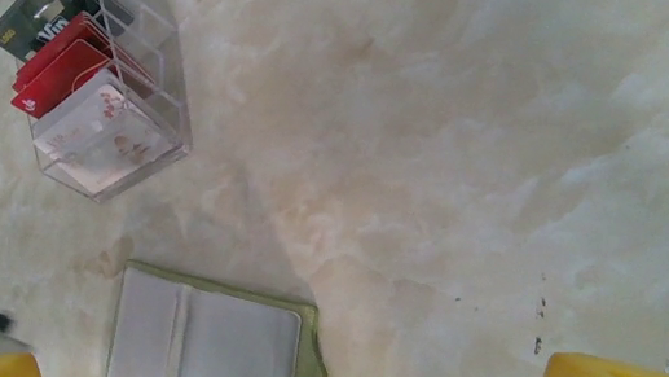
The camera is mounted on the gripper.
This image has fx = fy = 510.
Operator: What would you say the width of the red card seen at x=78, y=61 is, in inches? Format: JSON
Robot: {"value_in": 0.8}
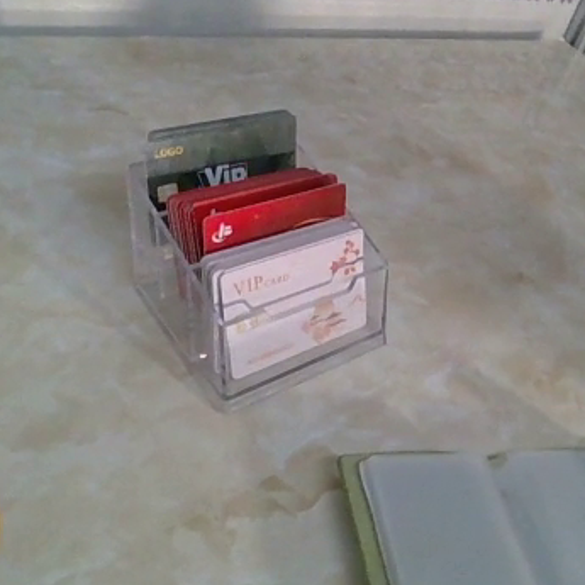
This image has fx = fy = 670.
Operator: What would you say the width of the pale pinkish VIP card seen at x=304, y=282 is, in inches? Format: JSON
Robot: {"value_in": 2.0}
